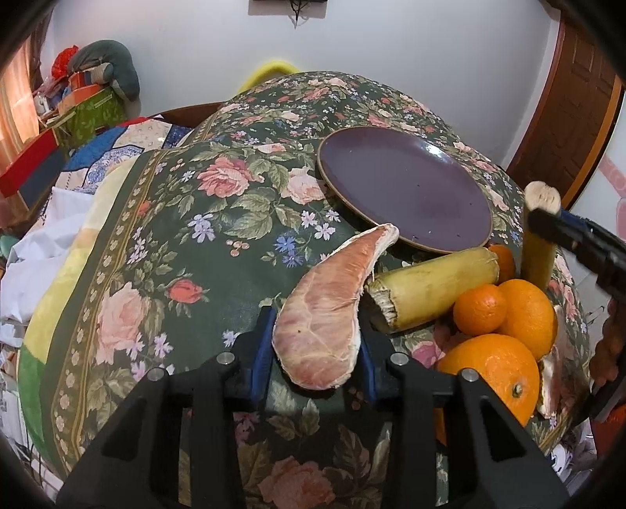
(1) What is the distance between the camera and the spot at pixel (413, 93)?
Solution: 123.6 centimeters
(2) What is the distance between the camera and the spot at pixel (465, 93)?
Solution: 119.4 centimeters
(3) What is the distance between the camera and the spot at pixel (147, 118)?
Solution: 64.0 centimeters
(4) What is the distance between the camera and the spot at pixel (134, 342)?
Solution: 10.0 centimeters
